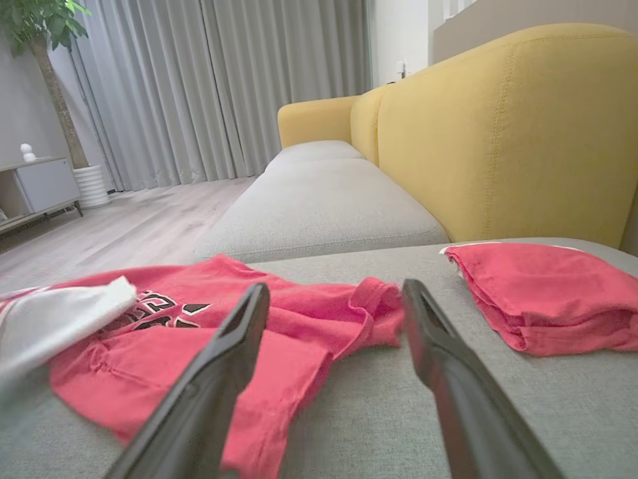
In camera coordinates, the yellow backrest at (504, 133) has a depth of 54.4 cm.
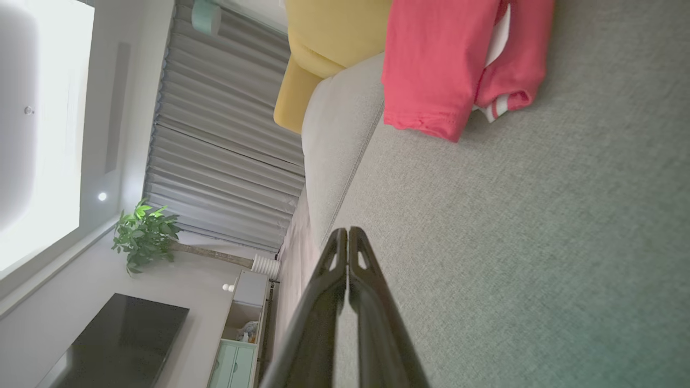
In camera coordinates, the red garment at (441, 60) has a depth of 18.8 cm.
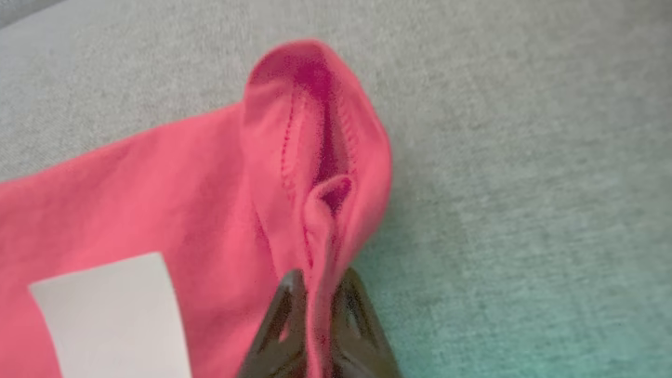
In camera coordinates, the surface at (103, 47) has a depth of 19.4 cm.
